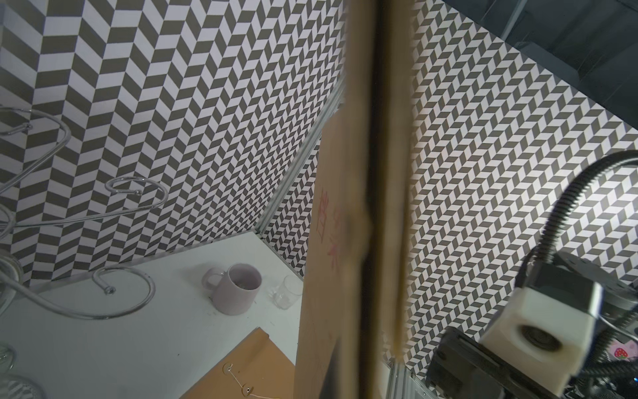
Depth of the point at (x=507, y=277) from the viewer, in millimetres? 679 mm
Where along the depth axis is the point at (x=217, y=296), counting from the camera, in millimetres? 561 mm
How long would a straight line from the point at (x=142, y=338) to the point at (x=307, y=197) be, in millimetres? 576 mm
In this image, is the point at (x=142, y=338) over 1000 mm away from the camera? no
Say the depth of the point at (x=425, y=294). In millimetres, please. 761 mm
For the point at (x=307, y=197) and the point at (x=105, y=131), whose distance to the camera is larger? the point at (x=307, y=197)
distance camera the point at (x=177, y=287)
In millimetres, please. 543 mm
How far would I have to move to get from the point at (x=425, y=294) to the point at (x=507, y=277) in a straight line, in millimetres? 242 mm
